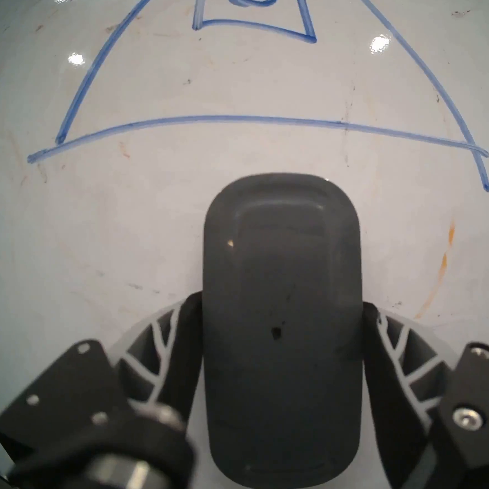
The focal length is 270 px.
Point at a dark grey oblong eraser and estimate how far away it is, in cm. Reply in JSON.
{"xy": [282, 293], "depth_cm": 9.4}
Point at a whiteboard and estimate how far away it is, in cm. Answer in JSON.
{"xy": [465, 96], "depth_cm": 13.6}
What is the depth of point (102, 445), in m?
0.04
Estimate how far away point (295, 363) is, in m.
0.09
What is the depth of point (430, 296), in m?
0.13
